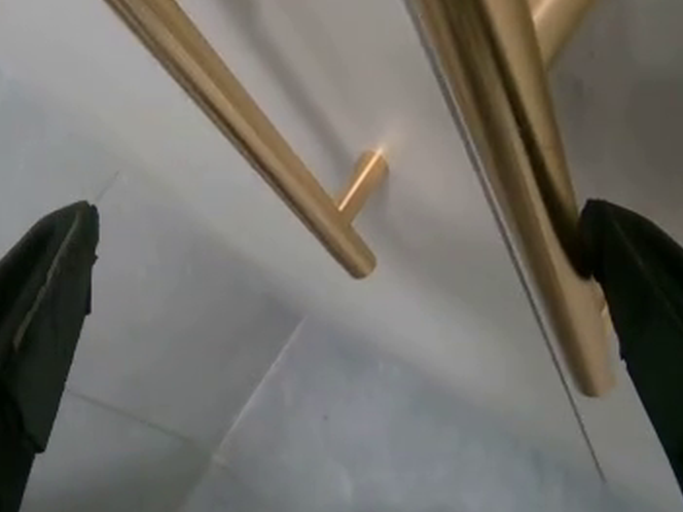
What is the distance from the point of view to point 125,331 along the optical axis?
2.158 feet

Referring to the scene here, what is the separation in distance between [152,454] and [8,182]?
382mm

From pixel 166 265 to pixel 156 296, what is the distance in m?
0.036

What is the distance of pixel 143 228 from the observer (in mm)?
630

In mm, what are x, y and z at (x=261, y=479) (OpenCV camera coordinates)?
(-104, 288, 821)

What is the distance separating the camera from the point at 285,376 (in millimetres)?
856

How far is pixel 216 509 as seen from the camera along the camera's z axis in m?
0.836

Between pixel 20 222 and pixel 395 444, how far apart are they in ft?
1.587

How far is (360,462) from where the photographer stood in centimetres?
77.4

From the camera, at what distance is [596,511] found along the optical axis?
2.145ft

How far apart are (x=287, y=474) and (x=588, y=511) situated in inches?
13.82

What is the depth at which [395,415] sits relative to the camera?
776 millimetres

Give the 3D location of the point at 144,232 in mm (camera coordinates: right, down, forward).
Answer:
(-200, -24, 633)

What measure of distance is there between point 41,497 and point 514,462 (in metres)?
0.513

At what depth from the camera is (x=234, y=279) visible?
741 mm

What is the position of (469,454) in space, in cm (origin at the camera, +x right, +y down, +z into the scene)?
(14.2, 22.0, 72.3)

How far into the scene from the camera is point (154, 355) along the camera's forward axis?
69.6 centimetres
